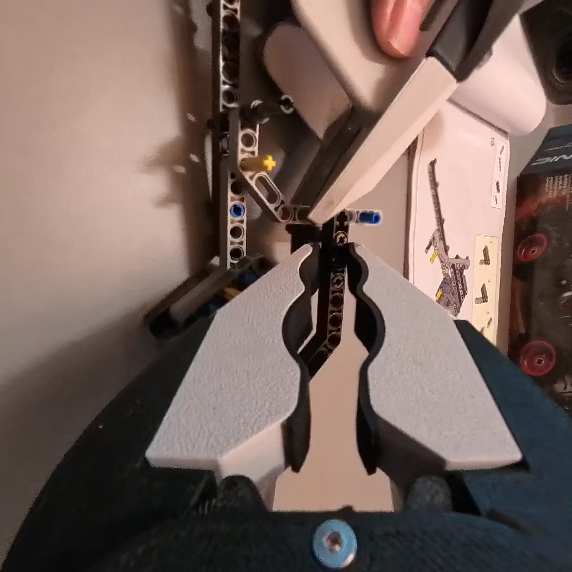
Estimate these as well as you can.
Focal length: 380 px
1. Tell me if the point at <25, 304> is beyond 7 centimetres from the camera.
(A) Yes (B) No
(A)
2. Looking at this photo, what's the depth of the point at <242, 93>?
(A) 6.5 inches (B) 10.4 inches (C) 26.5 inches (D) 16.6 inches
(A)
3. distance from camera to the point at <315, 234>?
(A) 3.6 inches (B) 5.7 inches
(B)
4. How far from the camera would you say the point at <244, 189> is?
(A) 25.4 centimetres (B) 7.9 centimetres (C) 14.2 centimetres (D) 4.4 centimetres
(C)
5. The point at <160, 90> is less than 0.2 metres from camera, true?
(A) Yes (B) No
(A)
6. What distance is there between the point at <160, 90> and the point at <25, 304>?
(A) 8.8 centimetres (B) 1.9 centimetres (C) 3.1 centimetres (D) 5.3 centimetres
(A)
